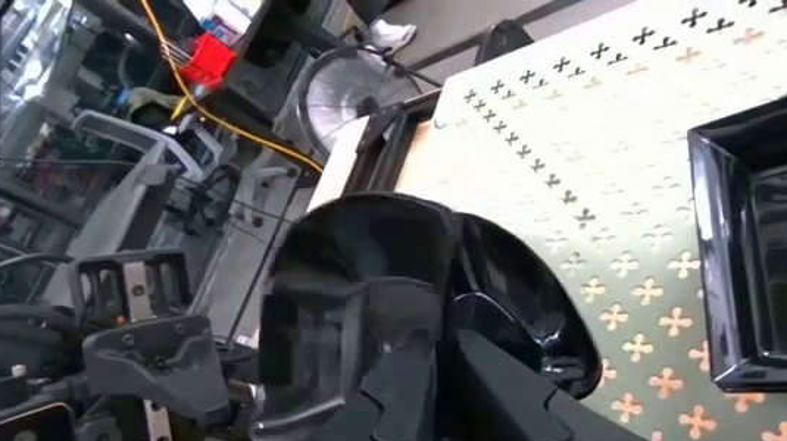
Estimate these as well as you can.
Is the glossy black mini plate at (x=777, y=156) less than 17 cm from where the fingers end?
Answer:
yes
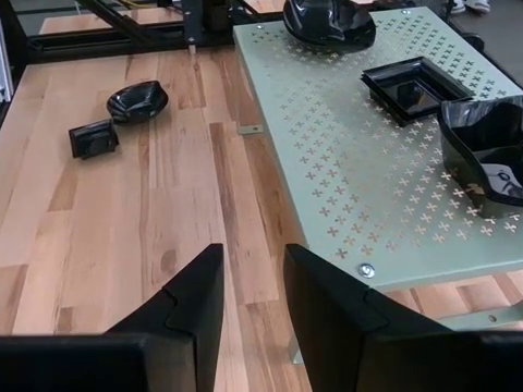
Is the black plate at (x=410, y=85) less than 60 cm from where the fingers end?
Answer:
yes
